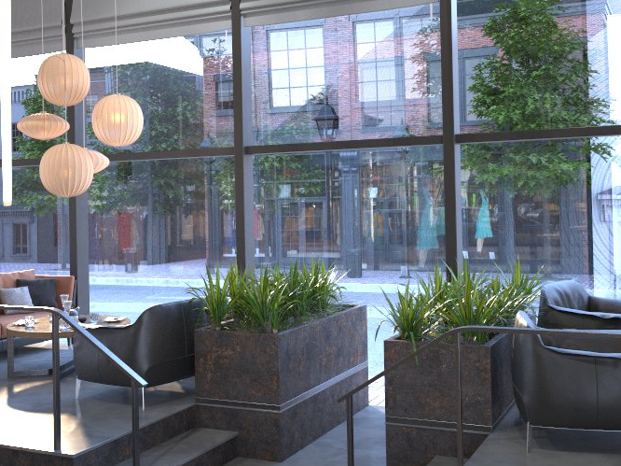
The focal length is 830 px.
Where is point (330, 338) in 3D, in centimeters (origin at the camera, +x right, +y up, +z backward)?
(16, -85, -675)

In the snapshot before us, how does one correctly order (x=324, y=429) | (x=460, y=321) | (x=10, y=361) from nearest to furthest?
(x=460, y=321)
(x=324, y=429)
(x=10, y=361)

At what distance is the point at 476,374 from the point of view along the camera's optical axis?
532cm

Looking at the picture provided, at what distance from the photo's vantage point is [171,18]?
8235mm

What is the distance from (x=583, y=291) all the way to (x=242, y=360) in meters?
2.77

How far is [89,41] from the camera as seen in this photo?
344 inches

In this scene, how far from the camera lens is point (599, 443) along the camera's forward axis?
199 inches

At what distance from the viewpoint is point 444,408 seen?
542cm

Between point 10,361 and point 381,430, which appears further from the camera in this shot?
point 10,361

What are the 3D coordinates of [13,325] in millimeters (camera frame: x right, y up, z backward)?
(-2660, -827, -7337)

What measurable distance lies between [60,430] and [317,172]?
770 inches

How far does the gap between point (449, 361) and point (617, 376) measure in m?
1.05

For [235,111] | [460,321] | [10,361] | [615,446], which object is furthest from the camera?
[235,111]

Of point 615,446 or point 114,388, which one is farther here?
point 114,388

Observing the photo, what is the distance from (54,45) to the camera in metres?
8.92

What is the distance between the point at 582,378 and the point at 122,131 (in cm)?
443

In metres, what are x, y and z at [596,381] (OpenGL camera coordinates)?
(1.59, -0.82, -4.73)

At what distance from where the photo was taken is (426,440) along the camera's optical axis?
5.47m

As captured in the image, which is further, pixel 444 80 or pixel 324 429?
pixel 444 80

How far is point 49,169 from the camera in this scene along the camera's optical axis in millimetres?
7024

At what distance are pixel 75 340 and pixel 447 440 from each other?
2.83 metres

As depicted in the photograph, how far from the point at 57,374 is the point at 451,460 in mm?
2509

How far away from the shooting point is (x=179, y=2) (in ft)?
26.8
